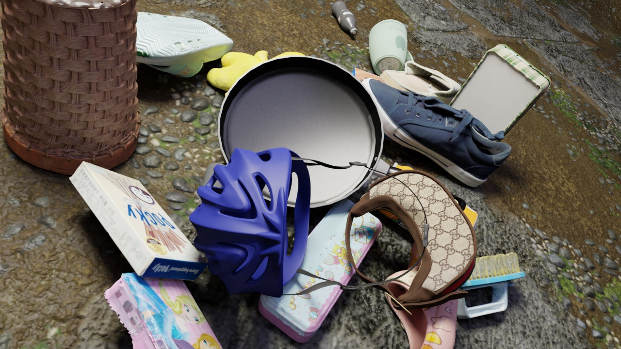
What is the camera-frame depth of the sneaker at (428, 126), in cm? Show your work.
Edge pixels: (362, 81), (504, 161)
Physical span parallel to the image plane ≈ 27.3 cm
Apparent span = √((504 − 362)² + (161 − 81)²) = 163 px
Focal length ≈ 450 px
Distance = focal length × physical span / apparent span = 450 × 27.3 / 163 = 75.4 cm
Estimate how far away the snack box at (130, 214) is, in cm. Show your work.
Edge pixels: (83, 161), (184, 280)
Physical span parallel to the image plane ≈ 16.1 cm
Apparent span = √((184 − 83)² + (280 − 161)²) = 156 px
Distance = focal length × physical span / apparent span = 450 × 16.1 / 156 = 46.4 cm
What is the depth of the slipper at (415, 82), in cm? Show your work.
Edge pixels: (384, 70), (454, 96)
Physical span parallel to the image plane ≈ 15.0 cm
Apparent span = √((454 − 384)² + (96 − 70)²) = 75 px
Distance = focal length × physical span / apparent span = 450 × 15.0 / 75 = 90.0 cm
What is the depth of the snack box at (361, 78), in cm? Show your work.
Edge pixels: (355, 67), (392, 140)
Physical span parallel to the image plane ≈ 15.3 cm
Apparent span = √((392 − 355)² + (140 − 67)²) = 82 px
Distance = focal length × physical span / apparent span = 450 × 15.3 / 82 = 84.0 cm
